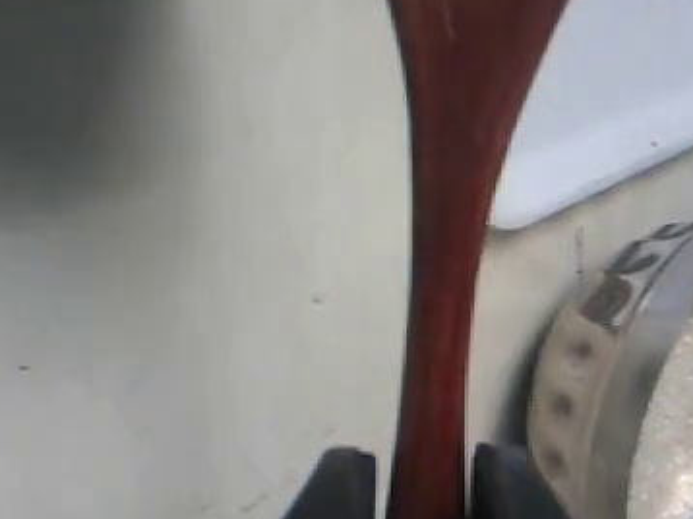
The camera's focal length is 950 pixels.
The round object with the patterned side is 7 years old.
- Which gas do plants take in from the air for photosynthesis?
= Plants take in carbon dioxide for photosynthesis.
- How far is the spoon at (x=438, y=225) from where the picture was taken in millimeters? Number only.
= 98
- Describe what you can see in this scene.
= A dark reddish-brown utensil runs down the middle of the view, above a pale surface with a few small specks. At the upper right is a smooth white object with a rounded corner, and below it is part of a round object with a patterned side. A blurry dark shape fills the upper left corner.
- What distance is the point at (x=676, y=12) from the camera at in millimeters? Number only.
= 334
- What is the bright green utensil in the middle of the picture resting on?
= The utensil in the middle is dark reddish-brown, not bright green, and it appears to be held in the gripper.
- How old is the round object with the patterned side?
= 7 years old
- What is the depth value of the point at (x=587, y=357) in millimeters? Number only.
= 279
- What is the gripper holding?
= A reddish-brown utensil, by its handle
